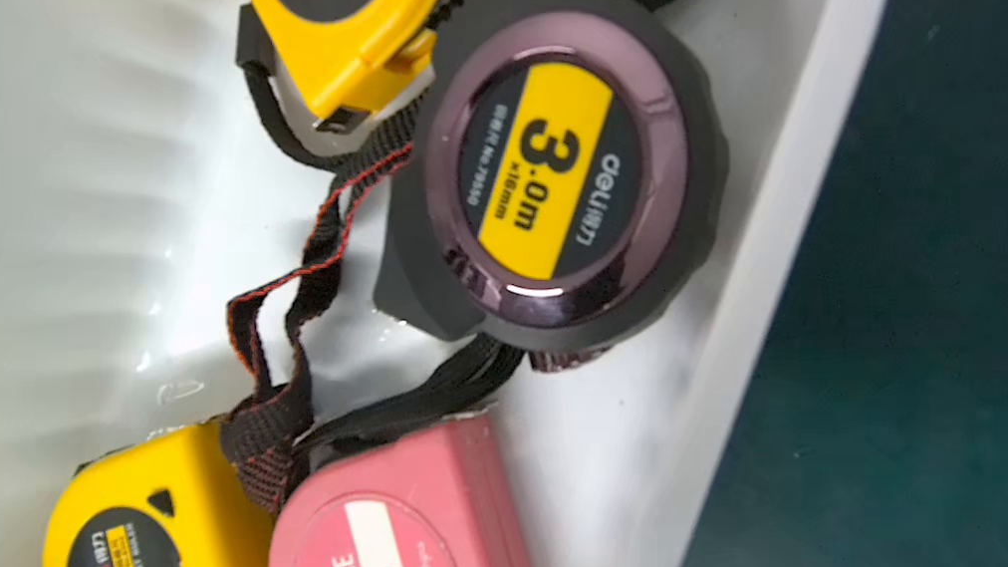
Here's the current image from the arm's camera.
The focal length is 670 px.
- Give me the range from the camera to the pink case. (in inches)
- 6 inches.
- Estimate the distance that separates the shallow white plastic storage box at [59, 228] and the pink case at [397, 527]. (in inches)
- 4 inches.
